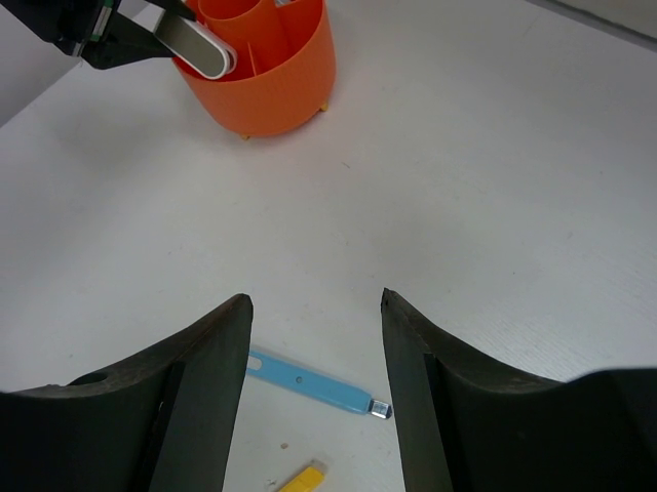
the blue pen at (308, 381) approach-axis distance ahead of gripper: 4.1 cm
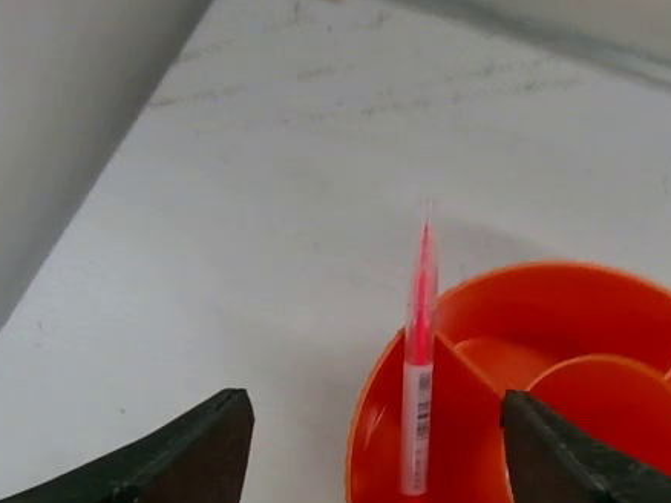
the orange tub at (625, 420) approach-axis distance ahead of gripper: 1.3 cm
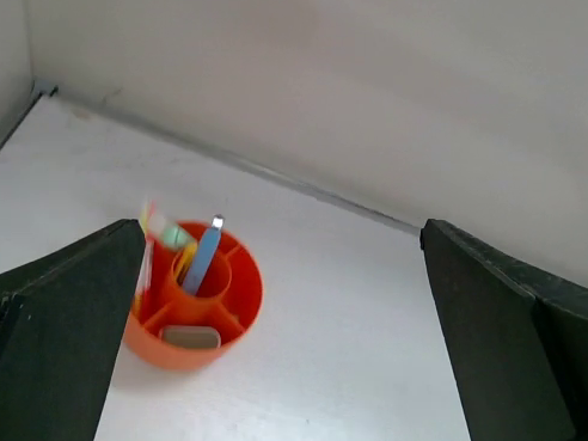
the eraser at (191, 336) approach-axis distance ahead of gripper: 9.6 cm
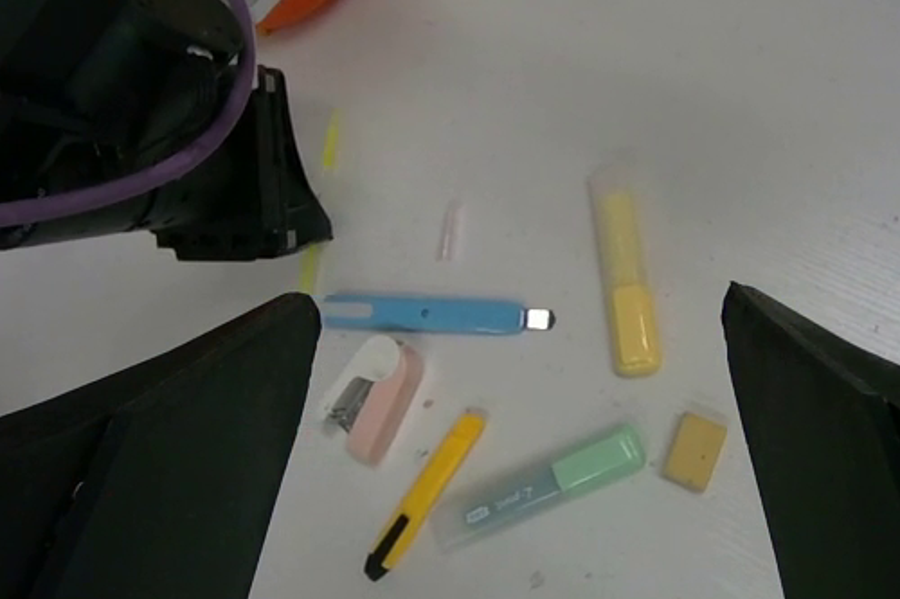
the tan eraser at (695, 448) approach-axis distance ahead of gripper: 5.6 cm
